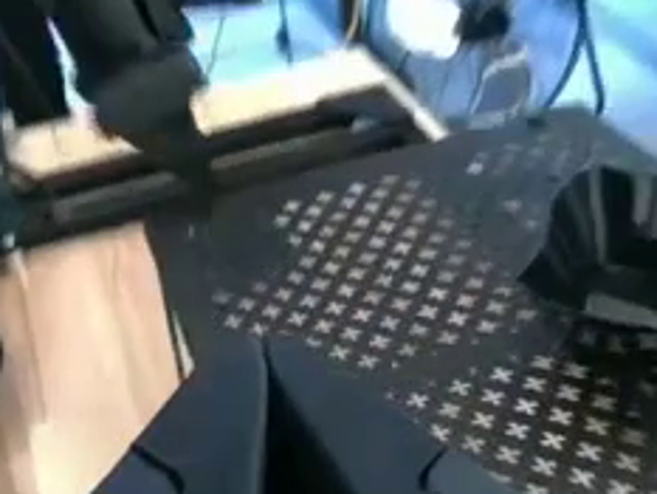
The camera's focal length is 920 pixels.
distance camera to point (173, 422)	79 millimetres
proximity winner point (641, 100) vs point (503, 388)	point (503, 388)
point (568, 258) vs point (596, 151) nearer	point (568, 258)
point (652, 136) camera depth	2291 millimetres
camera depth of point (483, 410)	322 millimetres
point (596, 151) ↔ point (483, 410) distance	173 millimetres
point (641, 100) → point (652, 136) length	185 millimetres
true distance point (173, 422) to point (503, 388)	263 millimetres
